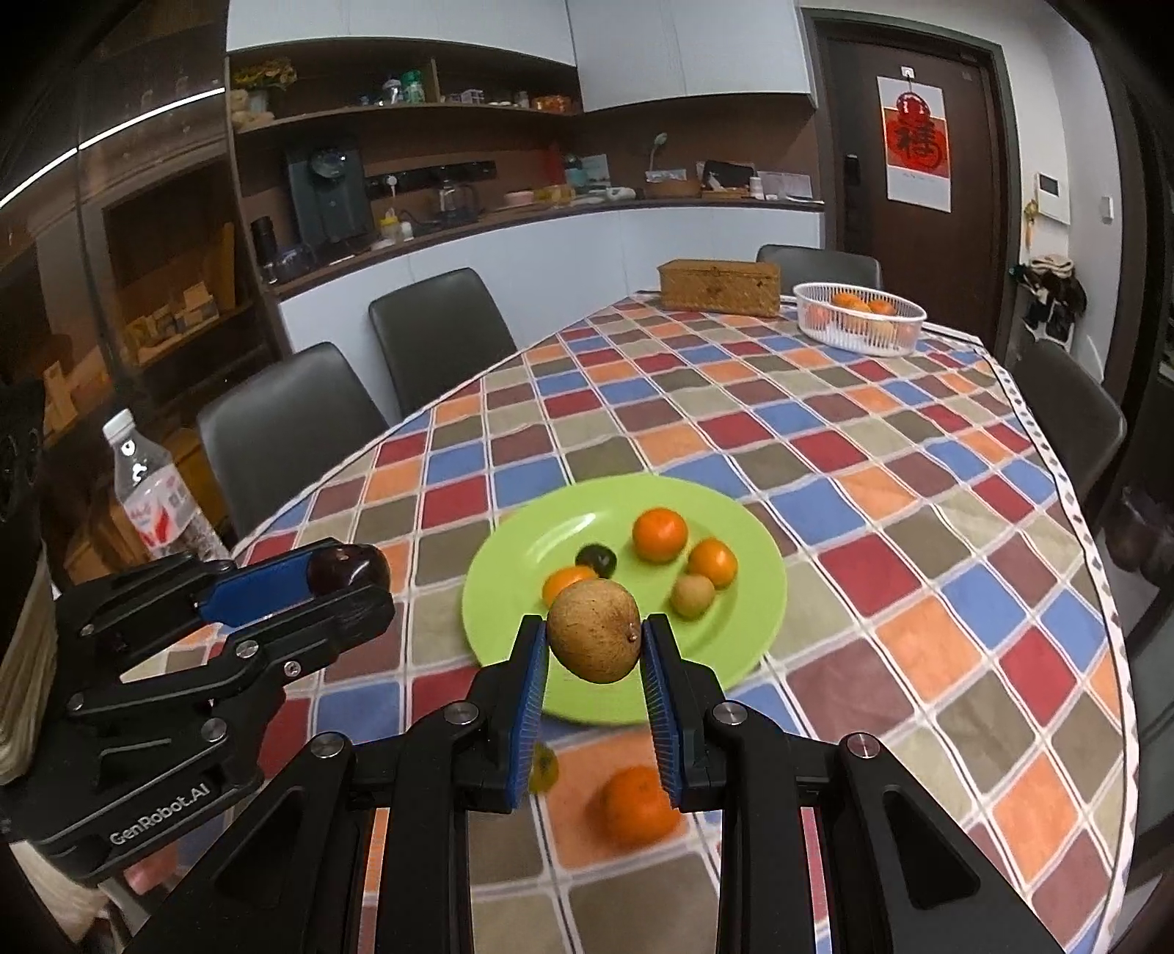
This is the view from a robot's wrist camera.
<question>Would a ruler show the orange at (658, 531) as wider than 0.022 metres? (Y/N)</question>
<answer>Y.</answer>
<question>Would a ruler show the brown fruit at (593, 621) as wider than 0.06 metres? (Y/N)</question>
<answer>N.</answer>
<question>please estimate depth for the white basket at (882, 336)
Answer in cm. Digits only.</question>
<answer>60.2</answer>
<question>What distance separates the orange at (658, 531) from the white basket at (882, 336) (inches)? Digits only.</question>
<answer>23.7</answer>
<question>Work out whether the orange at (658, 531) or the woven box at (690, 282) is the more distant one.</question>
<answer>woven box</answer>
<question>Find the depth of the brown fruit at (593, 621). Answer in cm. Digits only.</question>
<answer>10.9</answer>
